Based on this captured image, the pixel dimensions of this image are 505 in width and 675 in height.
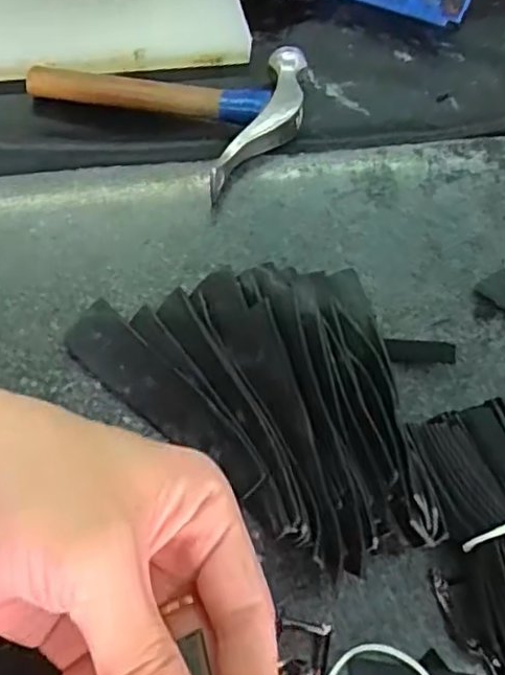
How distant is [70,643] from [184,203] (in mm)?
227

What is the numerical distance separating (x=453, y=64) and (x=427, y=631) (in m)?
0.366

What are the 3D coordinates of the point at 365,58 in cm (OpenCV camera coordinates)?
(8.1, -20.1, 45.5)

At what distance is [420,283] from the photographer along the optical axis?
34.7cm

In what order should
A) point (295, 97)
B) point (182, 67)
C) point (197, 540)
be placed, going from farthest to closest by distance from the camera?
1. point (182, 67)
2. point (295, 97)
3. point (197, 540)

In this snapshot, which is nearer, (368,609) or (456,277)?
(368,609)

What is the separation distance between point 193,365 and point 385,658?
136mm

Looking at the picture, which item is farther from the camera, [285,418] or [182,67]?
[182,67]

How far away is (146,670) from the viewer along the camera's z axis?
0.555ft

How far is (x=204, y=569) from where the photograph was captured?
0.197 m

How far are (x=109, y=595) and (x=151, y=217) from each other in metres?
0.228

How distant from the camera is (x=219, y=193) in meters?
0.359

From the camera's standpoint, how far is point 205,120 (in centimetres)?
39.7

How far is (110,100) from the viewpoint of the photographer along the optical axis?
1.317ft

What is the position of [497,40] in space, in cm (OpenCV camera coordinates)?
(18.3, -22.2, 47.5)

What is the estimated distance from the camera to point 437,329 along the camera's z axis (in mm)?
334

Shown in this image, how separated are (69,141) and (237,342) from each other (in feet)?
0.612

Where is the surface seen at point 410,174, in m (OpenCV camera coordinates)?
(0.093, -0.097, 0.383)

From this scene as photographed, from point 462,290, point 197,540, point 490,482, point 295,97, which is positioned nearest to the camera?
point 197,540

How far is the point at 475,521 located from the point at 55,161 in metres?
0.290

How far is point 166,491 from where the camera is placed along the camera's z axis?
0.634 ft

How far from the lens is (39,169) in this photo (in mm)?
370

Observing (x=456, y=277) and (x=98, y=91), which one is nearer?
(x=456, y=277)
